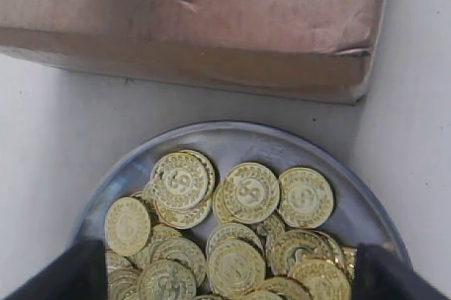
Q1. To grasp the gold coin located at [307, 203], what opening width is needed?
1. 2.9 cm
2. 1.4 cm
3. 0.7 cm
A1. 1

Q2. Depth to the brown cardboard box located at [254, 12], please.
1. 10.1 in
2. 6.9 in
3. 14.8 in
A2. 2

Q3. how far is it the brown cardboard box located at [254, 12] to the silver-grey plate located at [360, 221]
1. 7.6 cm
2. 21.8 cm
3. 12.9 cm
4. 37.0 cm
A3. 3

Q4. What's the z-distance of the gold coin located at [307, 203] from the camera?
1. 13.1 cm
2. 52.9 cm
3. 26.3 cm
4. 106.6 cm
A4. 3

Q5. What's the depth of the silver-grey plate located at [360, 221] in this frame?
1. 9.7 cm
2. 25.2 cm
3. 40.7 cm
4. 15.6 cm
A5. 2

